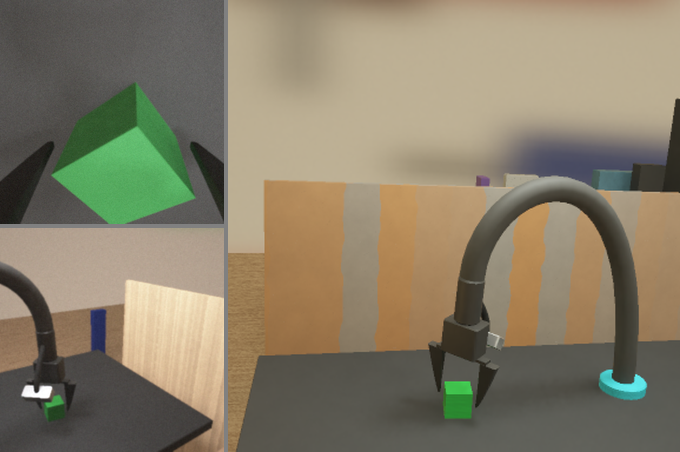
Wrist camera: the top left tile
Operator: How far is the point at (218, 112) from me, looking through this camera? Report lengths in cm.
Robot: Roughly 11.2 cm
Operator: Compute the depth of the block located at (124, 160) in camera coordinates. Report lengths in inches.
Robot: Roughly 3.0 in
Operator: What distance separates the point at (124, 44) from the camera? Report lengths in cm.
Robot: Roughly 9.8 cm
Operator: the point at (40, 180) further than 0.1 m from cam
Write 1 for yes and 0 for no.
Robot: 1
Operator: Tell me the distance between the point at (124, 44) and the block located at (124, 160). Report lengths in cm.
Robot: Roughly 5.9 cm
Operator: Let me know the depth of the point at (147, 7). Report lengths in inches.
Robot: Roughly 3.5 in
